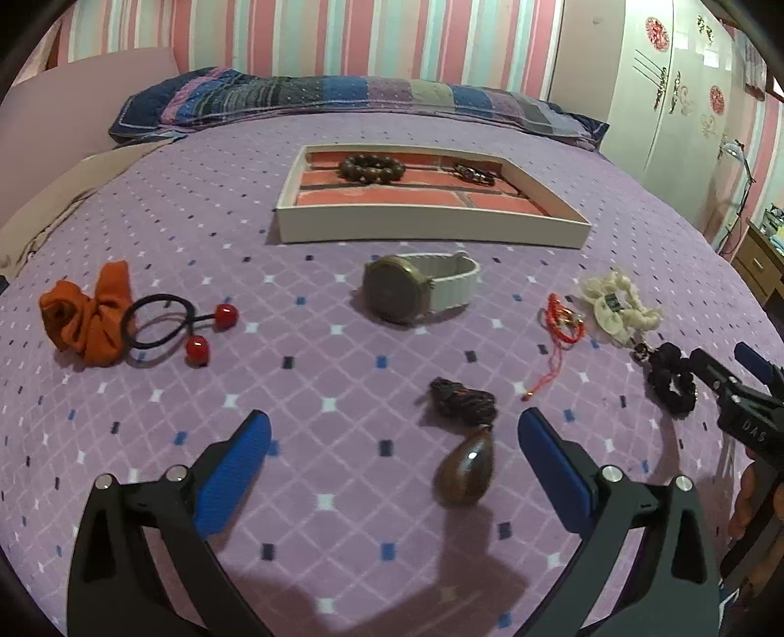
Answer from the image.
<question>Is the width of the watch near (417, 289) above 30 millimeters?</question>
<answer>Yep.</answer>
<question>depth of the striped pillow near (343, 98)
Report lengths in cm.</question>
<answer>84.5 centimeters.</answer>
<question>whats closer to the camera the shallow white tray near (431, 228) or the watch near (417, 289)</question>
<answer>The watch.</answer>
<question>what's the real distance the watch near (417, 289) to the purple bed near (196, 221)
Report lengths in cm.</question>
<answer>26.9 centimeters.</answer>
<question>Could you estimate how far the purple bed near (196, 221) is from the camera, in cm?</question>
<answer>27.2 centimeters.</answer>
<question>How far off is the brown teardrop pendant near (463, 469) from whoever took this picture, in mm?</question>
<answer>119 millimeters.</answer>
